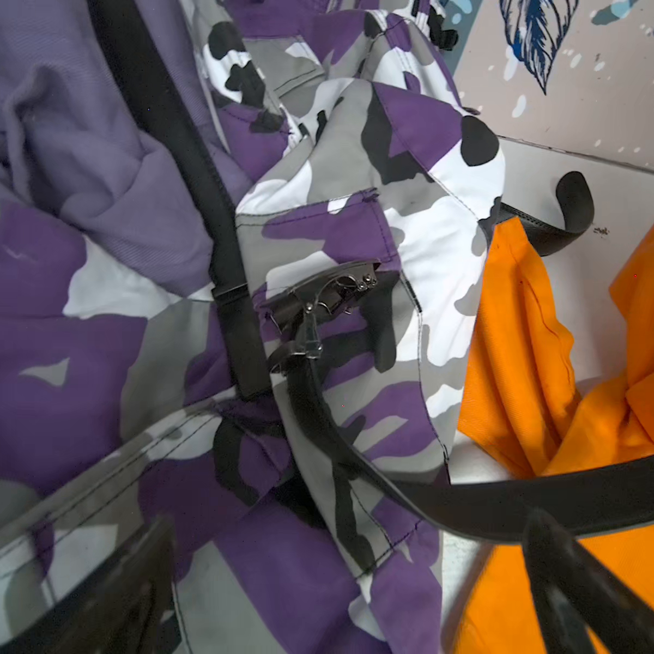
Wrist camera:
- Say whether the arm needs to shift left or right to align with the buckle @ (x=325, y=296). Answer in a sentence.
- The answer is left.
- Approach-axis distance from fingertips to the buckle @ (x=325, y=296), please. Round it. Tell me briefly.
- 13 cm from the fingertips.
